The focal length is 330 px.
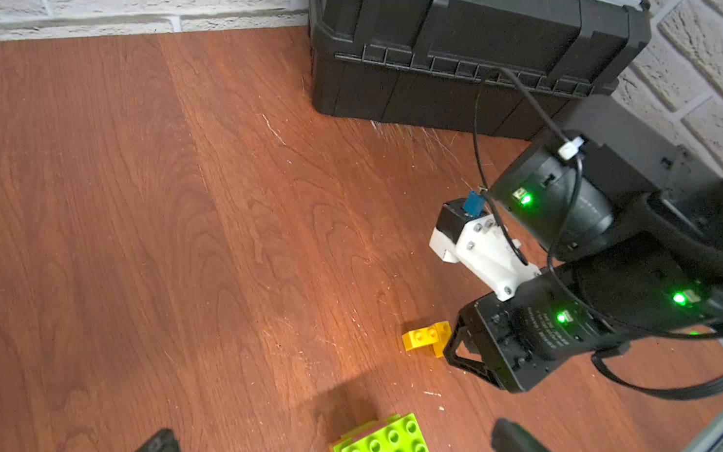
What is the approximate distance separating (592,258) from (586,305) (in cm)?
2.7

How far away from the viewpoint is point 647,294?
0.19m

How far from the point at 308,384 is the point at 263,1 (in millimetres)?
501

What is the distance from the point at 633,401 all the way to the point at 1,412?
0.64 m

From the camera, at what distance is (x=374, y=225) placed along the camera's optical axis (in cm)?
40.9

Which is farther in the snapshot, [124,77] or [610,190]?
[124,77]

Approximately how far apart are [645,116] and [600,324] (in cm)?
51.1

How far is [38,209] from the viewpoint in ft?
1.02

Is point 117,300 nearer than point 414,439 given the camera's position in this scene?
No

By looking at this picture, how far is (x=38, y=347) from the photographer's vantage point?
0.26 m

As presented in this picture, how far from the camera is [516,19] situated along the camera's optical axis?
392 millimetres

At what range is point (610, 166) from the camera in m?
0.19

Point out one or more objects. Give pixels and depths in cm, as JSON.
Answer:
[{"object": "closed black toolbox", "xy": [463, 25], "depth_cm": 38.8}]

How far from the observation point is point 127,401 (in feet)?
0.86

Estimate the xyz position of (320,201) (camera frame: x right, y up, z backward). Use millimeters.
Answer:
(-52, 27, -404)

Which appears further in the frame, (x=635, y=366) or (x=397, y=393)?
(x=635, y=366)

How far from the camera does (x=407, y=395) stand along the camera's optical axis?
12.81 inches

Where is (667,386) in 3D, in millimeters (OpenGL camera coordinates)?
(382, -190, -423)
